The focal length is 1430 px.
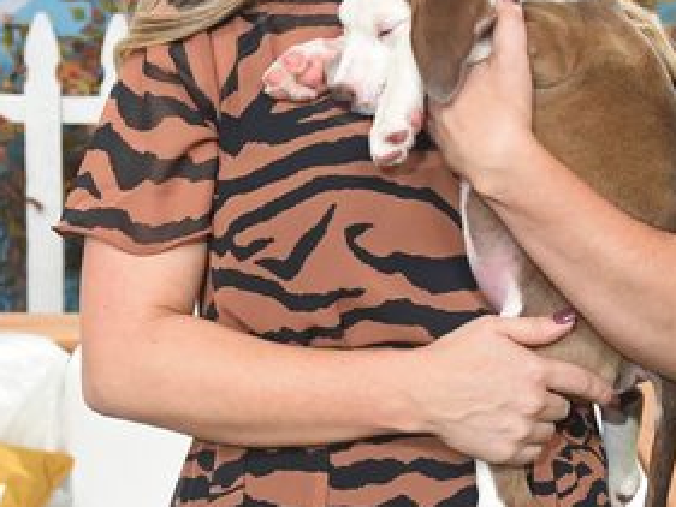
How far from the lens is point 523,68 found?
4.19 ft

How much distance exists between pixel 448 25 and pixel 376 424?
363mm

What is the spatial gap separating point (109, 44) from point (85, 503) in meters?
1.63

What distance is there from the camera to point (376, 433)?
1318mm

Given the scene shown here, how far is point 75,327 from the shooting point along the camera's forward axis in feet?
9.68

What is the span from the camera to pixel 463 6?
4.13 feet

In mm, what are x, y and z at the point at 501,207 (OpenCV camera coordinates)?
(145, -41, 1259)

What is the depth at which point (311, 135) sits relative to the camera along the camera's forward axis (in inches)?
53.6

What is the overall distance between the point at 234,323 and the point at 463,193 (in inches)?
10.1

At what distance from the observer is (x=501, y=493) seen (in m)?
1.32

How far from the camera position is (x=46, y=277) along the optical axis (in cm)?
433

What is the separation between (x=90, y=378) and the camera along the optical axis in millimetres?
1367

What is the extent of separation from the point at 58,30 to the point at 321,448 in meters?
3.72

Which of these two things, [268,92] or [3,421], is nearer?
[268,92]

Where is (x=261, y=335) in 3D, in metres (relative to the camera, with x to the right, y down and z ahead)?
(-0.07, 0.08, 1.39)

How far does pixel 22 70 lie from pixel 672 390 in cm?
361

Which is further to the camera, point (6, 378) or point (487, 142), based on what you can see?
point (6, 378)

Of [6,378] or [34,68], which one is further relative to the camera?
[34,68]

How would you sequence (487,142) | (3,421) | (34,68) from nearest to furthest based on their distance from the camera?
(487,142)
(3,421)
(34,68)

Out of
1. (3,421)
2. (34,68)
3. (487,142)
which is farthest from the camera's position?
(34,68)

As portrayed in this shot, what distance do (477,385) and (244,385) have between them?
21cm

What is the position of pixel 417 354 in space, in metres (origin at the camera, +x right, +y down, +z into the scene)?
(0.07, 0.09, 1.29)

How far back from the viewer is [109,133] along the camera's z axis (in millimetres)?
1371
